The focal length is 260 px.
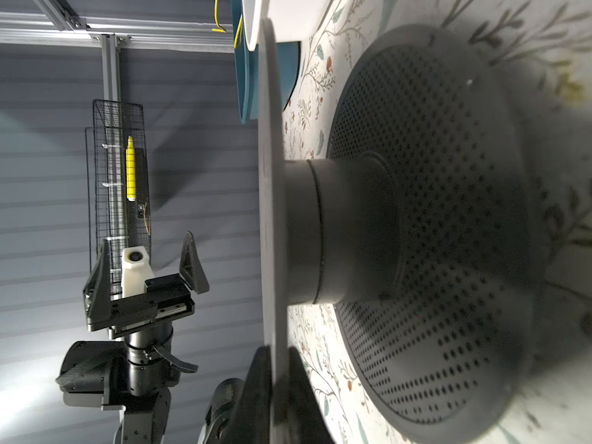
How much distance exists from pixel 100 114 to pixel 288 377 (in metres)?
0.780

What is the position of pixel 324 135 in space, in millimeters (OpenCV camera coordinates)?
(26, -79, 254)

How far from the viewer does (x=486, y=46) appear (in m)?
0.097

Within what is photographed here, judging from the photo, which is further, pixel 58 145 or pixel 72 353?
pixel 58 145

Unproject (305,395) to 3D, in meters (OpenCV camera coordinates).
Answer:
(0.002, 0.042, 0.071)

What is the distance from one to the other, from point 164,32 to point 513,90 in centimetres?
82.0

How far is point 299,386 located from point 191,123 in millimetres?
736

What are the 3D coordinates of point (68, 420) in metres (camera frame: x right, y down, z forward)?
(-0.544, 0.444, 0.603)

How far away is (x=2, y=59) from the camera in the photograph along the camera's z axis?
0.574 metres

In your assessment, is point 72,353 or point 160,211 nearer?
point 72,353

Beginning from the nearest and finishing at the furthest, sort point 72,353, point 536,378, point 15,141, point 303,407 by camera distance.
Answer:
point 303,407
point 536,378
point 72,353
point 15,141

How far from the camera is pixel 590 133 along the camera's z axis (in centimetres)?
7.4

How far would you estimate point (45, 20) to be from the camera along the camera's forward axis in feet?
1.877

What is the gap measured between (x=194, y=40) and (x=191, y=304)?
2.168 feet

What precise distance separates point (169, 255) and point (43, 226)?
0.298 metres

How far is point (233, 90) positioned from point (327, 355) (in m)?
0.674

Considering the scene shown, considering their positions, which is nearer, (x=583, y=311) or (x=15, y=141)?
(x=583, y=311)

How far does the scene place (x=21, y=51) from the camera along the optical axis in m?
0.584

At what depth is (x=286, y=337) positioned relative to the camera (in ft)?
0.239

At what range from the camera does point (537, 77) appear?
0.276 ft

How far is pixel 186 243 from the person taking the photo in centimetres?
35.9

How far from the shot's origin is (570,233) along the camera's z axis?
81mm

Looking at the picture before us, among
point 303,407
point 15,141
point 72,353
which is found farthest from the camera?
point 15,141
